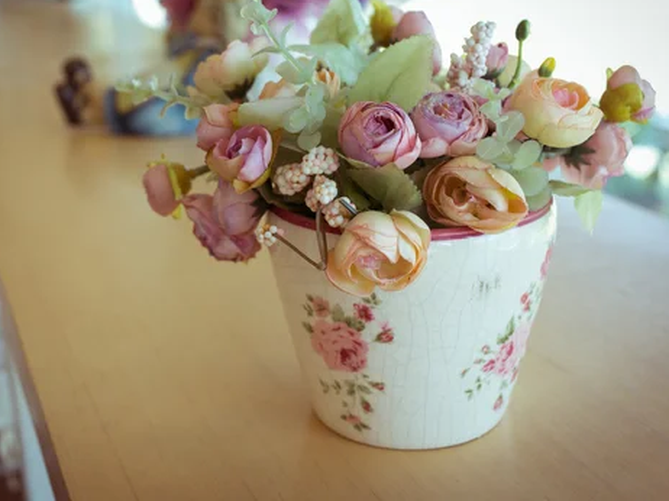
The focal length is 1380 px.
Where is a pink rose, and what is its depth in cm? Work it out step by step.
Location: (595, 157)
Endpoints: (564, 175), (629, 138)
Size in the image = sqrt((629 - 564)^2 + (175 - 138)^2) = 75 px
Actual size: about 3.7 cm
Distance from the camera = focal length * actual size / size in the image = 1380 * 3.7 / 75 = 68.1 cm
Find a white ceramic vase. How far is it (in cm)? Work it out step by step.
Location: (419, 333)
Endpoints: (303, 368), (540, 299)
Size in the image = sqrt((540 - 303)^2 + (368 - 299)^2) = 247 px
Actual size: about 12.5 cm
Distance from the camera = focal length * actual size / size in the image = 1380 * 12.5 / 247 = 69.8 cm
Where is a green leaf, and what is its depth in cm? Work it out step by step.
Location: (397, 74)
Endpoints: (352, 102), (432, 51)
Size in the image = sqrt((432 - 352)^2 + (102 - 51)^2) = 95 px
Actual size: about 4.5 cm
Distance from the camera = focal length * actual size / size in the image = 1380 * 4.5 / 95 = 65.4 cm
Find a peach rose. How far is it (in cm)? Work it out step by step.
Location: (378, 252)
Endpoints: (327, 277), (429, 228)
Size in the image = sqrt((429 - 327)^2 + (277 - 228)^2) = 113 px
Actual size: about 5.1 cm
Distance from the camera = focal length * actual size / size in the image = 1380 * 5.1 / 113 = 62.3 cm
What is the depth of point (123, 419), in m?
0.774
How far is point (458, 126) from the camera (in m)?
0.640
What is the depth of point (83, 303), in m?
0.921
